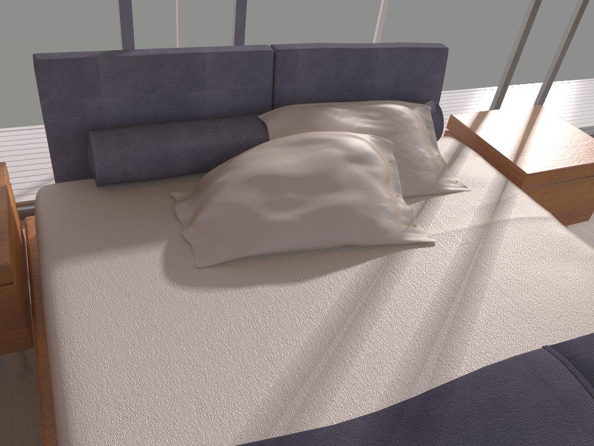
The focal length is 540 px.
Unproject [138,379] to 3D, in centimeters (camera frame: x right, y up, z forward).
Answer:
(-39, -38, 130)

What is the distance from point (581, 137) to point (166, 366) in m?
2.35

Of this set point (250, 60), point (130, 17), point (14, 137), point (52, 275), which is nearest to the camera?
point (52, 275)

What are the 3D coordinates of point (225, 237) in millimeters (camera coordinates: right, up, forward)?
(-222, -45, 1666)

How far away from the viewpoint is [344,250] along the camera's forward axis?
1.77 meters

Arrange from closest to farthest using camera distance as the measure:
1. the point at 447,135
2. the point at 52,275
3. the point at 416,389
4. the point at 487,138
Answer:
1. the point at 416,389
2. the point at 52,275
3. the point at 487,138
4. the point at 447,135

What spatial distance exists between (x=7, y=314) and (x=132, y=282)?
45 centimetres

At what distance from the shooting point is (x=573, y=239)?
1.98m

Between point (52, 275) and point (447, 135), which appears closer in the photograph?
point (52, 275)

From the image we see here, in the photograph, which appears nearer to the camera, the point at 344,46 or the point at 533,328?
the point at 533,328

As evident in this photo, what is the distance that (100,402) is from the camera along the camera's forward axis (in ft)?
4.06

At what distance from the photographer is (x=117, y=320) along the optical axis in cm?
143

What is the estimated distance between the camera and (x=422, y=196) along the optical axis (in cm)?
208

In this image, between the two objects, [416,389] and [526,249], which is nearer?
[416,389]

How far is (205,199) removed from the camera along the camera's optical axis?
1757 mm

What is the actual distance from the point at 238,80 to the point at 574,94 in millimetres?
3563

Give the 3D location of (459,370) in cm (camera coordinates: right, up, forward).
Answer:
(44, -40, 144)

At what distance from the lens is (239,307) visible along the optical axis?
4.97ft

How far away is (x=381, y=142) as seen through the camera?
6.62 ft

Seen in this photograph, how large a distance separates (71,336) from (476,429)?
103 cm

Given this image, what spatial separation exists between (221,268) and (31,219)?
0.94m

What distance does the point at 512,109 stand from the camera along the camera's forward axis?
9.34 feet

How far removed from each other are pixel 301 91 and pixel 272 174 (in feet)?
1.85
